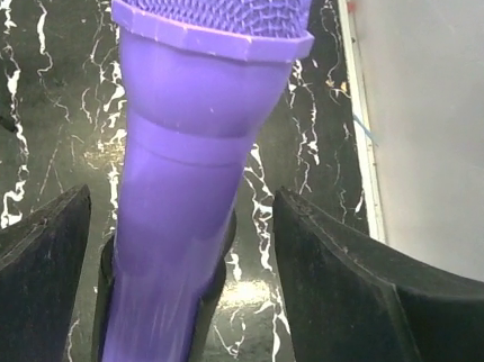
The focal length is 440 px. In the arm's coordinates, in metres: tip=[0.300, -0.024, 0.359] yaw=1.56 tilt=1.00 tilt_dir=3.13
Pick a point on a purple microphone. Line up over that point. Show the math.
Purple microphone: at (212, 89)
Spot straight below the gripper: (179, 196)
Error right in the picture ~ 0.007 m
Error up in the picture ~ 0.023 m
Picture right, in the arm's axes = (cos(yaw), sin(yaw)) = (cos(1.56), sin(1.56)) = (0.011, 1.000)
Picture up, in the arm's axes = (-sin(yaw), cos(yaw)) = (-1.000, 0.011)
Move = error right * picture right + error up * picture up = 0.007 * (0.011, 1.000) + 0.023 * (-1.000, 0.011) = (-0.023, 0.007) m
New position = tip + move = (0.300, -0.024) + (-0.023, 0.007) = (0.277, -0.017) m
Length of the move = sqrt((-0.023)**2 + 0.007**2) = 0.024 m
Already lined up (within 0.02 m)? 0.024 >= 0.02, so no
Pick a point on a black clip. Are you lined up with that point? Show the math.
Black clip: at (105, 302)
Spot straight below the gripper: (179, 196)
Error right in the picture ~ -0.025 m
Error up in the picture ~ -0.035 m
Picture right, in the arm's axes = (cos(yaw), sin(yaw)) = (cos(1.56), sin(1.56)) = (0.011, 1.000)
Picture up, in the arm's axes = (-sin(yaw), cos(yaw)) = (-1.000, 0.011)
Move = error right * picture right + error up * picture up = -0.025 * (0.011, 1.000) + (-0.035) * (-1.000, 0.011) = (0.035, -0.025) m
New position = tip + move = (0.300, -0.024) + (0.035, -0.025) = (0.335, -0.049) m
Length of the move = sqrt(0.035**2 + (-0.025)**2) = 0.043 m
Lined up (within 0.02 m)? 0.043 >= 0.02, so no
